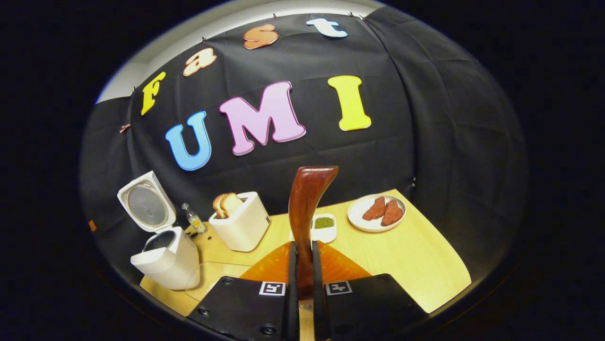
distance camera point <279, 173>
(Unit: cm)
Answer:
approximately 70.3cm
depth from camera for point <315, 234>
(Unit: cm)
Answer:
approximately 45.9cm
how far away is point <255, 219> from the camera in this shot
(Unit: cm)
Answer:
approximately 51.6cm
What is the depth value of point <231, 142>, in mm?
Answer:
approximately 655mm
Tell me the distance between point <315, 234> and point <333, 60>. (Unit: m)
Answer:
approximately 0.857m
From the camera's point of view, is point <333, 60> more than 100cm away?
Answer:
no
